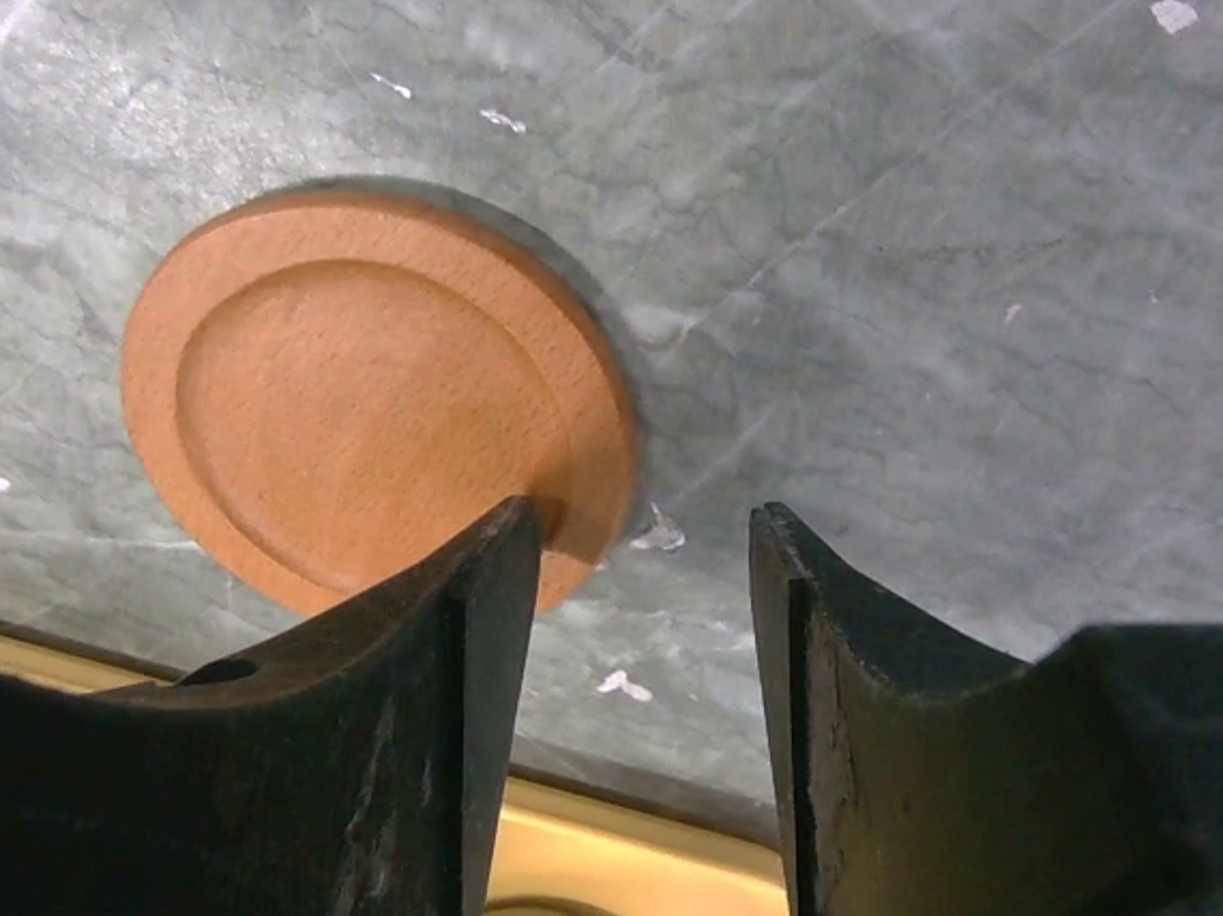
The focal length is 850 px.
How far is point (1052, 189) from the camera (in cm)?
12.6
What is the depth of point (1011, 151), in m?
0.123
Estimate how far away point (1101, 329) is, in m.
0.136
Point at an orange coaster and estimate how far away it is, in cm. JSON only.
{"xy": [355, 370], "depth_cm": 14.2}
